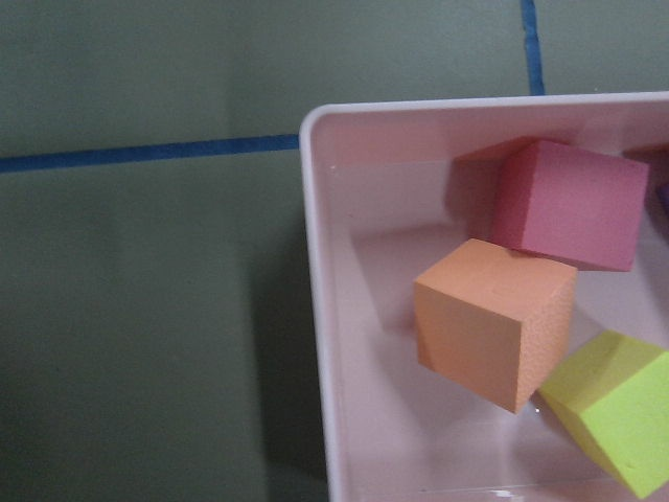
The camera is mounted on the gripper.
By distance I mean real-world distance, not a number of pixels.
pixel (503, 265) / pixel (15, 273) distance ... 32.5 cm.
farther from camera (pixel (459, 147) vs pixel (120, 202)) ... Pixel (120, 202).
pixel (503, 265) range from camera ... 27.9 cm.
